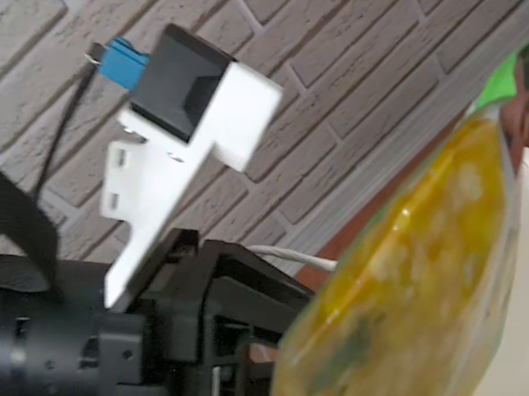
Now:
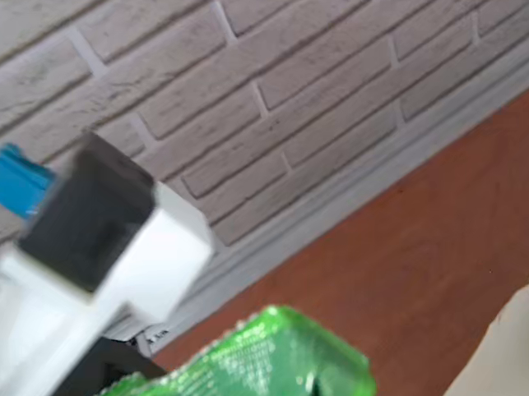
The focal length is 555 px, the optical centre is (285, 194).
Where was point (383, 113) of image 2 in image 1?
[421, 71]
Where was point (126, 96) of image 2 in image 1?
hidden
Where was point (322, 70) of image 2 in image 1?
[349, 40]
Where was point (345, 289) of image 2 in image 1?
hidden
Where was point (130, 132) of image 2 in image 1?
hidden
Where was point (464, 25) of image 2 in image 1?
out of view
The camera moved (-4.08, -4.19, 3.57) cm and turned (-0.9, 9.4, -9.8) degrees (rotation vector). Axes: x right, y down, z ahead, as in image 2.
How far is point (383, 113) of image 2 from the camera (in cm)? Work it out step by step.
Same point in image 1: (421, 71)
Lens distortion: small, but non-square pixels can throw off triangulation
Depth: about 66.8 cm
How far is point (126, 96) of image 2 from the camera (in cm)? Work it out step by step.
Same point in image 1: hidden, so can't triangulate
Depth: about 50.3 cm
